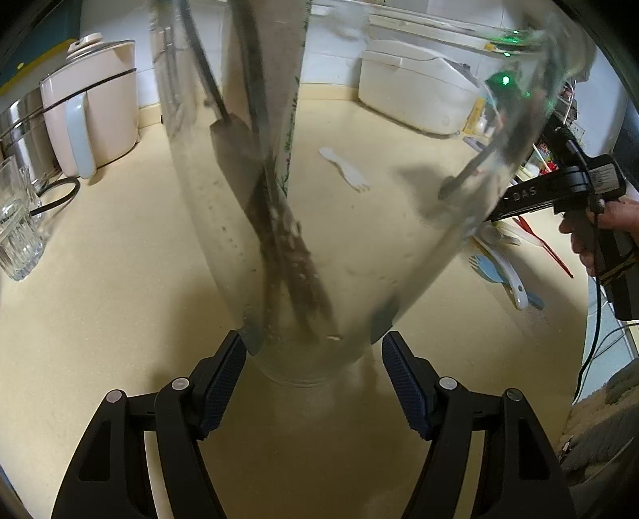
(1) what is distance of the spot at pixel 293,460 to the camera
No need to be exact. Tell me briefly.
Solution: I'd say 9 cm.
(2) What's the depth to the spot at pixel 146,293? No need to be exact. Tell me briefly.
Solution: Close to 14 cm.
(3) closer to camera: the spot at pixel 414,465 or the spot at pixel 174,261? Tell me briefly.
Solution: The spot at pixel 414,465 is closest.
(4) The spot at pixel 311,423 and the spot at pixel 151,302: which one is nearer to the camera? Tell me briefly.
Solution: The spot at pixel 311,423 sits closer.
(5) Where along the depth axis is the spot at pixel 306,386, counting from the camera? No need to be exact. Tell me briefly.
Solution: That's 12 cm.
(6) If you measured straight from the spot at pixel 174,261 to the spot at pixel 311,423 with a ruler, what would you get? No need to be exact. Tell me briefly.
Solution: 14 cm or so.
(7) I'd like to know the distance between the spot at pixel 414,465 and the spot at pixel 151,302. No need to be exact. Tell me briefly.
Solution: I get 19 cm.
